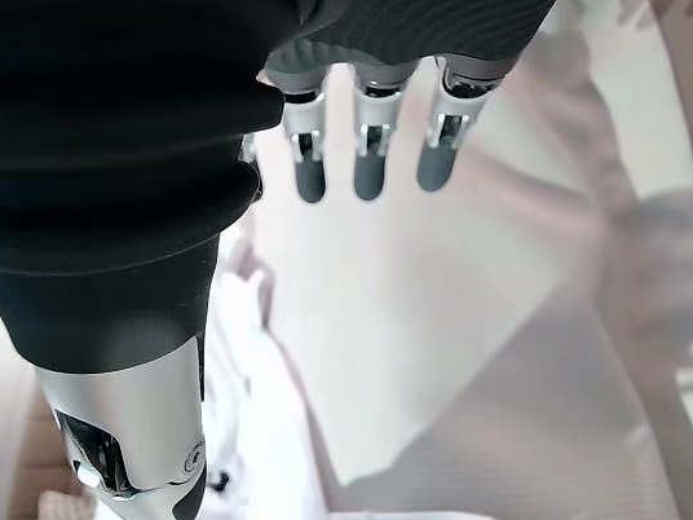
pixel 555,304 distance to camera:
26.8 cm
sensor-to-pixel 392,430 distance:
23.1 cm
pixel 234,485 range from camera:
26.3 cm
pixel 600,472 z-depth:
23.2 cm
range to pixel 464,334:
25.0 cm
